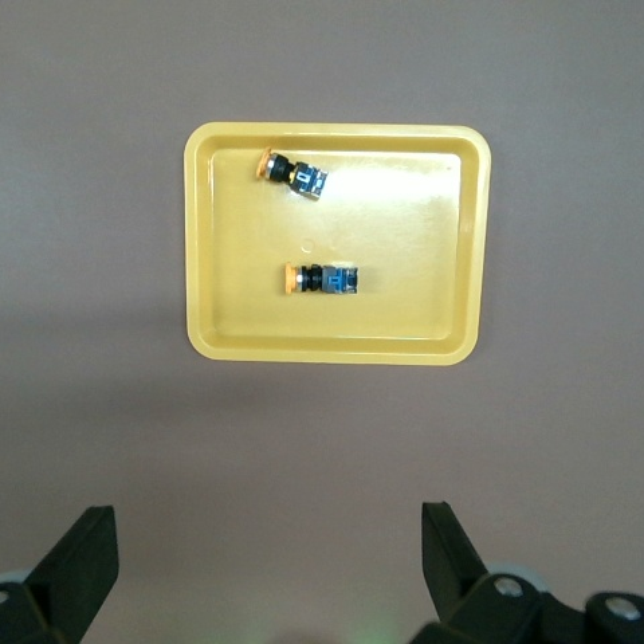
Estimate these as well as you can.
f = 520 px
Q1. The yellow tray near 400,208 is how far from the camera?
A1. Roughly 23.4 inches

Q2. Not the length, the width: how wide is the yellow tray near 400,208?
A2. Roughly 13.1 inches

